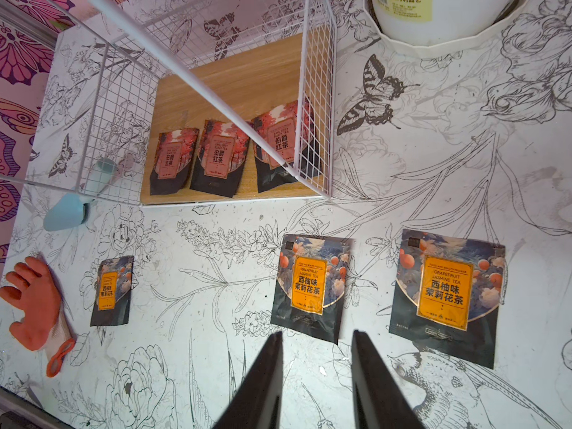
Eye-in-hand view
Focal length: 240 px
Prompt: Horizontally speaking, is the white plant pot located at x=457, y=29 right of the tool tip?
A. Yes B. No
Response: A

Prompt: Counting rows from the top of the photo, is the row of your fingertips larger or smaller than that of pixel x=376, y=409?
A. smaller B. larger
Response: A

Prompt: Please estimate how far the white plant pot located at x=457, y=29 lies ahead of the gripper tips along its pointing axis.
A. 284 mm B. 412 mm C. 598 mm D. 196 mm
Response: D

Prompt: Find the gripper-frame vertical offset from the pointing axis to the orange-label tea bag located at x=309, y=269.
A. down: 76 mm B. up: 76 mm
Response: A

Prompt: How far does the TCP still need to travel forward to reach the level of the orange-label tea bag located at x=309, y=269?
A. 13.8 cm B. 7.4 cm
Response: A

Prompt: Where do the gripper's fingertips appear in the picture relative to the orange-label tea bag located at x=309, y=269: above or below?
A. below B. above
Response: A

